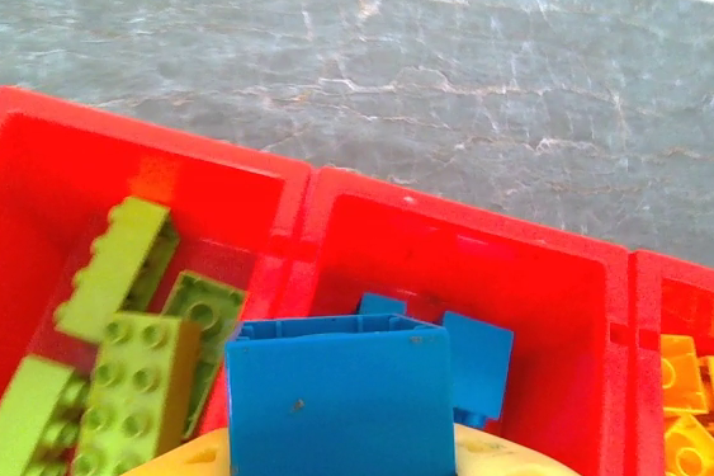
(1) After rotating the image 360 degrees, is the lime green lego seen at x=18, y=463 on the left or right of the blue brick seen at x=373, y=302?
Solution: left
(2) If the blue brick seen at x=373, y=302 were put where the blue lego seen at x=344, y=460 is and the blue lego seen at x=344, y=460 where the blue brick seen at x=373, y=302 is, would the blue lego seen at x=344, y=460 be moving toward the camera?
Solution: no
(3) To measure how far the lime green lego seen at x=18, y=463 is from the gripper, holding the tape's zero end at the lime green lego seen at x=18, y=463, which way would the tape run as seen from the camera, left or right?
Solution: right
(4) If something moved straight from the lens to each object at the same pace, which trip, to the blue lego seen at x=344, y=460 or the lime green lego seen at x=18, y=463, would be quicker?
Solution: the blue lego
